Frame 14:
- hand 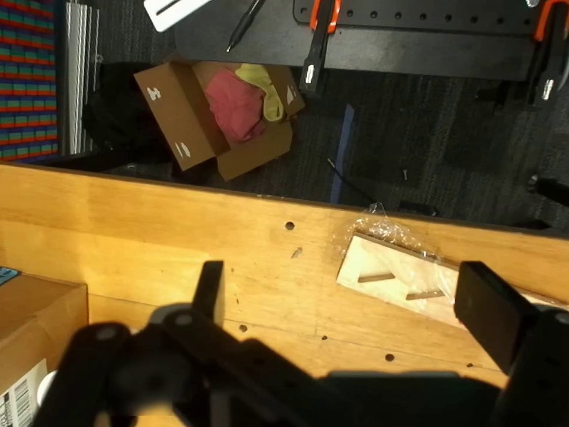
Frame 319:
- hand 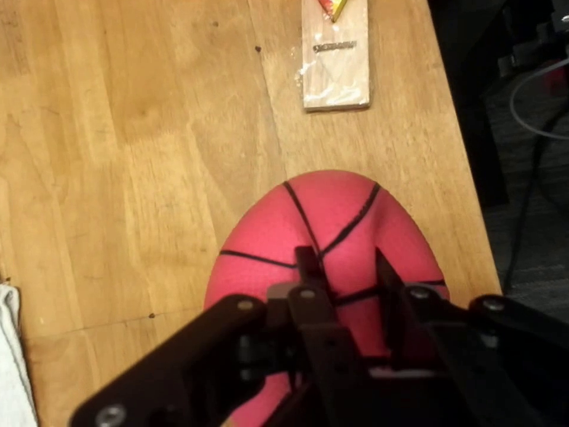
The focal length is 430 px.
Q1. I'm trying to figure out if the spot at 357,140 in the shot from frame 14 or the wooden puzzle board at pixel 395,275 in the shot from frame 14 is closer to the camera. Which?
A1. The wooden puzzle board at pixel 395,275 in the shot from frame 14.

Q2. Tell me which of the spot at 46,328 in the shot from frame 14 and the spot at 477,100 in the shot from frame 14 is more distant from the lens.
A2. The spot at 477,100 in the shot from frame 14.

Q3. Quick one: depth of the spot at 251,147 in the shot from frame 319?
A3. 38 centimetres.

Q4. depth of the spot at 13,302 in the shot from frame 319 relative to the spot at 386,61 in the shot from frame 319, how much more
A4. 6 centimetres.

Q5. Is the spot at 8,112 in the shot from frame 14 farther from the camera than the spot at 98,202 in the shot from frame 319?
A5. Yes.

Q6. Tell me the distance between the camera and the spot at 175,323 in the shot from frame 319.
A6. 40 centimetres.

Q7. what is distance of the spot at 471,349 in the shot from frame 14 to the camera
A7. 44 centimetres.

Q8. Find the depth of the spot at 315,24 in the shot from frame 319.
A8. 36 centimetres.

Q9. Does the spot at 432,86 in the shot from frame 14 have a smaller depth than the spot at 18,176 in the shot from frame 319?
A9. No.

